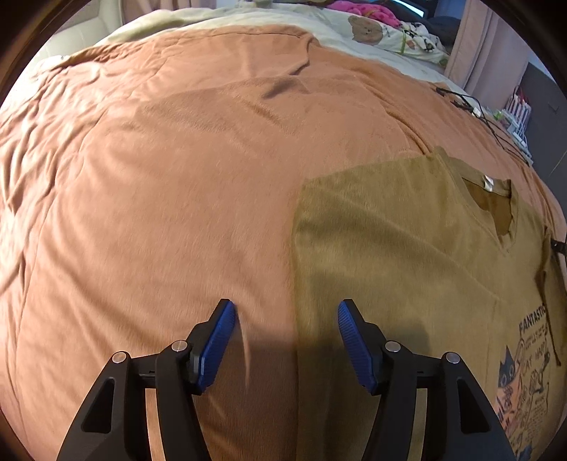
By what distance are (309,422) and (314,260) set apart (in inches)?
3.58

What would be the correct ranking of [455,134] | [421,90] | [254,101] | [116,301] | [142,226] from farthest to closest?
[421,90] → [455,134] → [254,101] → [142,226] → [116,301]

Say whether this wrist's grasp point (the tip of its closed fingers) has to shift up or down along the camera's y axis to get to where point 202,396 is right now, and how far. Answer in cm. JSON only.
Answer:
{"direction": "down", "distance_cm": 4.4}

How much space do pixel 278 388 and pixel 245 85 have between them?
25.7 centimetres

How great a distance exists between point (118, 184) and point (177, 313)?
12.6 centimetres

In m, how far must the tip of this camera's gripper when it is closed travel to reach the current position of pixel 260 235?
0.043

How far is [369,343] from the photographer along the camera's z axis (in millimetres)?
74

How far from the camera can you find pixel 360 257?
4.83 inches

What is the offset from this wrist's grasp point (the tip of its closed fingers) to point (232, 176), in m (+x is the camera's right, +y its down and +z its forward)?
(-0.038, -0.085, 0.020)

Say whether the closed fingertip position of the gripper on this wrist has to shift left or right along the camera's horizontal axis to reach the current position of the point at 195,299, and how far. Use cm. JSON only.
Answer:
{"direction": "left", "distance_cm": 4.9}

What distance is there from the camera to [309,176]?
0.509ft

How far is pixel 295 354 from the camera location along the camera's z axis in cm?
10.4

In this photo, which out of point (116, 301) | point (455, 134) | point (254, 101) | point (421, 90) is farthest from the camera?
point (421, 90)

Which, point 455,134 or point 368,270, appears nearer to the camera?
point 368,270

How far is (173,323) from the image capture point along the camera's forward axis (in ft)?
0.340

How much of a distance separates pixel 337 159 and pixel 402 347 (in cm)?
14.5

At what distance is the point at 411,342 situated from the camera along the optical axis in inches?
3.94

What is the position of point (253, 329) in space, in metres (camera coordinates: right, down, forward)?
(-0.016, 0.044, 0.108)

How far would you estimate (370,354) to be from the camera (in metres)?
0.068

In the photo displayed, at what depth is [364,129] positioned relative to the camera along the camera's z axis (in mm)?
189

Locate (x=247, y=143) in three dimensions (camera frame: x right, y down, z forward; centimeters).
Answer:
(-3.1, -8.4, 16.6)

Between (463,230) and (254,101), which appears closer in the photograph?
(463,230)

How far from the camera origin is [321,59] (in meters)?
0.298

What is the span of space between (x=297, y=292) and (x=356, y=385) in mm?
62

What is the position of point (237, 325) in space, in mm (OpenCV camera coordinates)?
(-25, 42, 108)

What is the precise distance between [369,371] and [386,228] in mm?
92

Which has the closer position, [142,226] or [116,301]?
[116,301]
